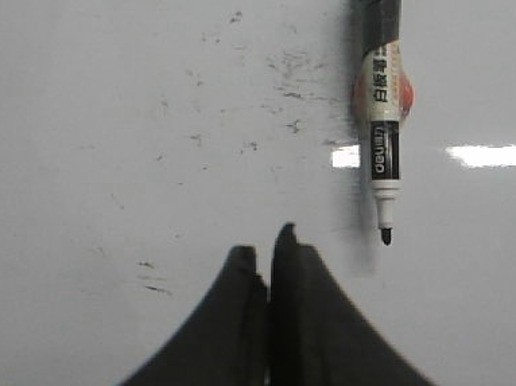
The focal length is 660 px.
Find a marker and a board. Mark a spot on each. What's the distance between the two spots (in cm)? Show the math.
Marker: pixel (383, 119), depth ≈ 31.3 cm
Board: pixel (47, 11), depth ≈ 34.3 cm
Offset across the image ≈ 17.8 cm
Depth offset = 34.3 − 31.3 = 3.0 cm
Straight-line distance = √(offset across the image² + depth offset²) = √(17.8² + 3.0²) = 18.1 cm
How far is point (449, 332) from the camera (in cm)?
34.1
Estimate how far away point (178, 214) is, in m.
0.336
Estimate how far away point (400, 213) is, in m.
0.344
